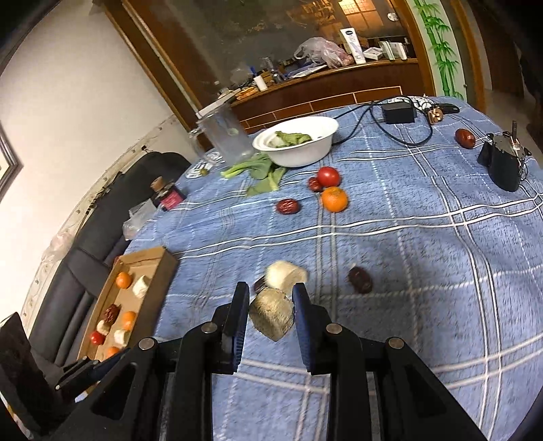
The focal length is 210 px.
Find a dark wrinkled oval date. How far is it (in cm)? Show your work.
Position in the image: (287, 206)
Edges: (276, 207), (300, 205)
Size in pixels = √((300 − 276)² + (207 − 205)²) = 24 px
Real size ≈ 3.2 cm
Depth = focal length × real size ÷ size in pixels = 210 × 3.2 ÷ 24 = 28.0 cm
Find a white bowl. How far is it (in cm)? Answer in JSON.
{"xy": [319, 127], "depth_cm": 33.8}
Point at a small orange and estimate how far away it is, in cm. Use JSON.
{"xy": [334, 199], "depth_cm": 23.0}
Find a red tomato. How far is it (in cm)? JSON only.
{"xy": [329, 176], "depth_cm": 26.2}
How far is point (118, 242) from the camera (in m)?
0.973
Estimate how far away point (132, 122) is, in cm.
114.8
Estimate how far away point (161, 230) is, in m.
0.426
